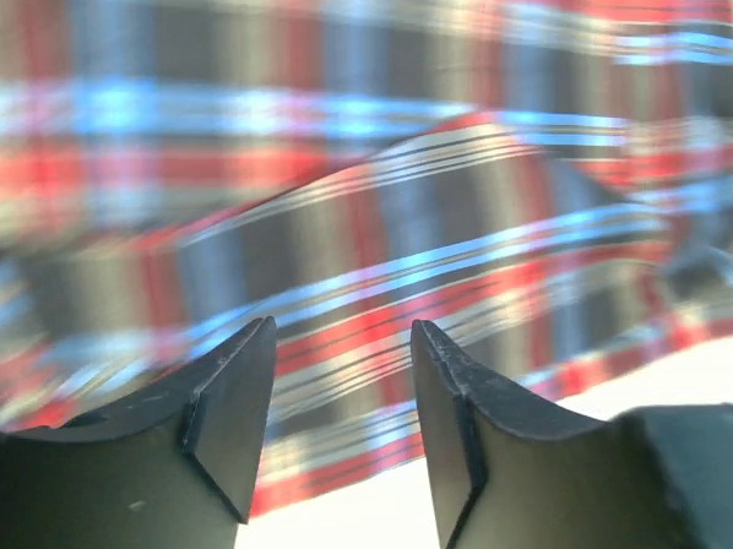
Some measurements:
Q1. So which is further, the spot at pixel (636, 48) or the spot at pixel (92, 218)?
A1. That would be the spot at pixel (636, 48).

Q2. How far is the spot at pixel (364, 387) from me, looking through this camera (centimetres)?
A2. It's roughly 29.4cm from the lens.

Q3. Which has more distance from the camera: the spot at pixel (265, 143) or the spot at pixel (588, 126)?
A3. My answer is the spot at pixel (588, 126).

Q4. Need depth of the spot at pixel (586, 230) from the camera. Report lengths in centimetres.
A4. It's 34.4cm away.

Q5. Estimate the distance that separates the spot at pixel (92, 218) and the spot at pixel (588, 126). Report lengths in centimetres.
A5. About 31.6cm.

Q6. How far is the spot at pixel (364, 387) to the spot at pixel (265, 143) (centimetres)?
A6. About 15.3cm, straight-line.

